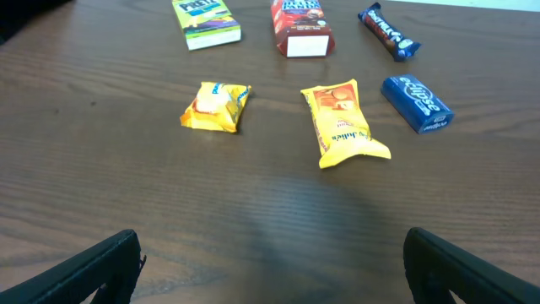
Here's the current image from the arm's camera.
### I'm trying to figure out the layout here. Is the red snack box seen at [305, 37] on the left or the right of the green-yellow Pretz box seen at [211, 28] in the photo?
right

### As seen in this image, should the gripper go up or down to move toward the green-yellow Pretz box seen at [211, 28]?
up

